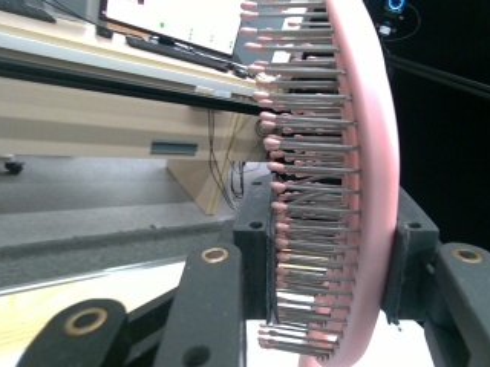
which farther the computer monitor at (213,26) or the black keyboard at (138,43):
the computer monitor
